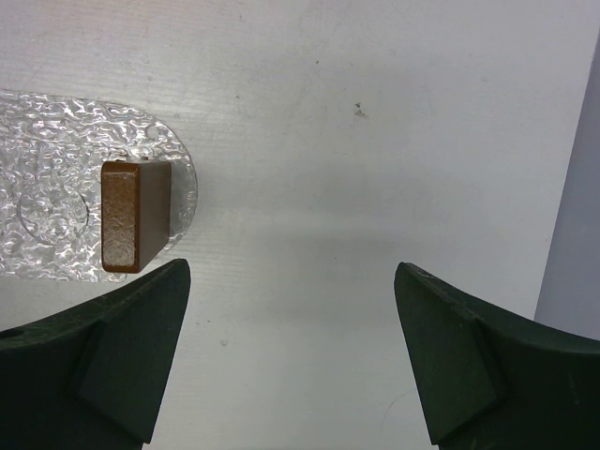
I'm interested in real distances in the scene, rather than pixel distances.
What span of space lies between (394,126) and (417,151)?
0.03 meters

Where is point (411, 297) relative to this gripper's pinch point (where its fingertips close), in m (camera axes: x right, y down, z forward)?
(0.042, 0.007, -0.021)

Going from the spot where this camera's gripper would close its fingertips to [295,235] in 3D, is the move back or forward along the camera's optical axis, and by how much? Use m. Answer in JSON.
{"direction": "forward", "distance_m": 0.136}

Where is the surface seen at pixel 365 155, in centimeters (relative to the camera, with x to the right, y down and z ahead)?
(5.1, -5.2, 28.0)

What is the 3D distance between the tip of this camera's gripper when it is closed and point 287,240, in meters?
0.14

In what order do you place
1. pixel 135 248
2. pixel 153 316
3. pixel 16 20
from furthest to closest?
pixel 16 20 → pixel 135 248 → pixel 153 316

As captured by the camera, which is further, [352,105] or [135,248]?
[352,105]

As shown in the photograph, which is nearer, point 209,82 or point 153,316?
point 153,316

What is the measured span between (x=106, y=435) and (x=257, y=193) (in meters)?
0.20

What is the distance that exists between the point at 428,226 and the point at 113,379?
0.849 ft

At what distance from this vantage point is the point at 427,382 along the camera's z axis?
112 millimetres

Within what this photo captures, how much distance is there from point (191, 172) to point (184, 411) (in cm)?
19.6

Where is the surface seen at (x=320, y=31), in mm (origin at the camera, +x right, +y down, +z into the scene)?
(15, -136, 259)

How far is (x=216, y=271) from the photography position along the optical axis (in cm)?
28.3

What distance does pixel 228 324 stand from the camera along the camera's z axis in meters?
0.29

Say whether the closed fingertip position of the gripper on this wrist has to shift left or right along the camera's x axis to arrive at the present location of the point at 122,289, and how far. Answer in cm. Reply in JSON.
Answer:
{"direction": "left", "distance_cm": 4.9}

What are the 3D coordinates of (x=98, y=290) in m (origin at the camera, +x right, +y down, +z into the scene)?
(-0.150, 0.050, 0.275)

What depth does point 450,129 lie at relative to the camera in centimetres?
28.4

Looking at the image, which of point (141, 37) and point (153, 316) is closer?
point (153, 316)

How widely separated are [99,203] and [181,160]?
0.214 feet

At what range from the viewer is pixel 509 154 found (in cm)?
29.3

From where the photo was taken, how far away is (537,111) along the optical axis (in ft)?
0.95

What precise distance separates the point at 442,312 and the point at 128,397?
87 mm

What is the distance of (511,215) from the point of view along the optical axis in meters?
0.30

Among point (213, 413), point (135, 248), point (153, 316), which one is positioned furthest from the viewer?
point (213, 413)

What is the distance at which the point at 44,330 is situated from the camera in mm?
76

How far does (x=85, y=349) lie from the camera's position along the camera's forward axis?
0.08 metres
